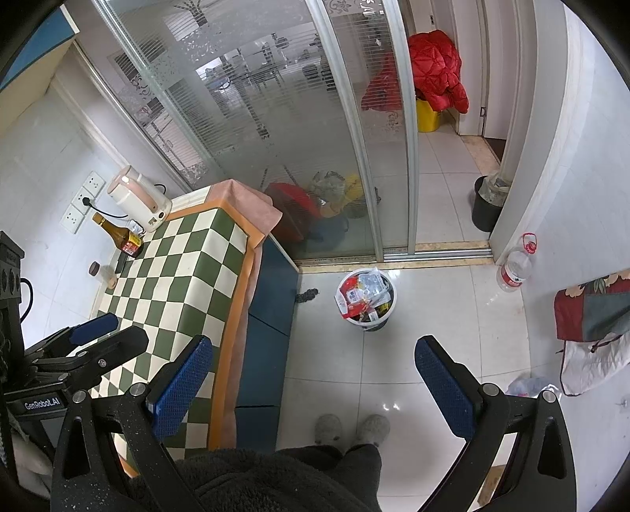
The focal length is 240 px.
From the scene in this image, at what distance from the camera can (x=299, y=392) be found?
1060 mm

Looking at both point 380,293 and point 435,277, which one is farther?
point 435,277

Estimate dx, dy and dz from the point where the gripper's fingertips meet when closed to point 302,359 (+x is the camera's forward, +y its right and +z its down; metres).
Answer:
(1.007, -0.049, 0.405)

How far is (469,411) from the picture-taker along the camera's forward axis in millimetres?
64

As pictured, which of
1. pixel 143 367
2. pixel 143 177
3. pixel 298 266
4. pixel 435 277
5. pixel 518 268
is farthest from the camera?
pixel 298 266

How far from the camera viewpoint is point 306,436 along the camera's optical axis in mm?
944

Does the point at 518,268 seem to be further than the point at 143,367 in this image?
Yes

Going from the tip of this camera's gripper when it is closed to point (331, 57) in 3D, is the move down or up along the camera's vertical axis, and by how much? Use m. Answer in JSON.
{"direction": "up", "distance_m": 0.543}

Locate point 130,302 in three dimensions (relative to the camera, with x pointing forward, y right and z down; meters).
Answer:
(0.631, -0.589, 0.110)

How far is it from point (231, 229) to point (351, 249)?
69.6 cm

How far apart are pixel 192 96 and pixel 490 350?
5.032 feet

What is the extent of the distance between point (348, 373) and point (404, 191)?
0.818m

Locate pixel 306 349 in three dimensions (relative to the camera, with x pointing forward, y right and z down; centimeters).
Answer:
(115.6, -2.9, 39.6)

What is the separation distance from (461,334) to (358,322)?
52.3cm

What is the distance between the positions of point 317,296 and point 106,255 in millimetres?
1038

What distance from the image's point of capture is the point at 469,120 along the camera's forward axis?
1.409 m

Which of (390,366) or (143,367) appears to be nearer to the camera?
(143,367)

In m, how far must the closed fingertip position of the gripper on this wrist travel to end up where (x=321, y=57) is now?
0.645

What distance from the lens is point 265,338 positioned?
90.7 centimetres

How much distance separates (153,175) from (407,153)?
0.970 metres

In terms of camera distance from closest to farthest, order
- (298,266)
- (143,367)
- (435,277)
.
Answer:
(143,367) < (435,277) < (298,266)

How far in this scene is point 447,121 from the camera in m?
1.684

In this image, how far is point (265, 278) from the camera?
0.933 m

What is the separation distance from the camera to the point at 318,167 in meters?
0.798

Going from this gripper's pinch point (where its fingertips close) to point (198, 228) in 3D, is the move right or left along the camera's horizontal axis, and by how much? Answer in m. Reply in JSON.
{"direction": "left", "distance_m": 0.333}

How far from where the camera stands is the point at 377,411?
91.8 cm

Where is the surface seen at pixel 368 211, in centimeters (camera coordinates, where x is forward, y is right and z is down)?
(95.1, 22.5, -22.9)
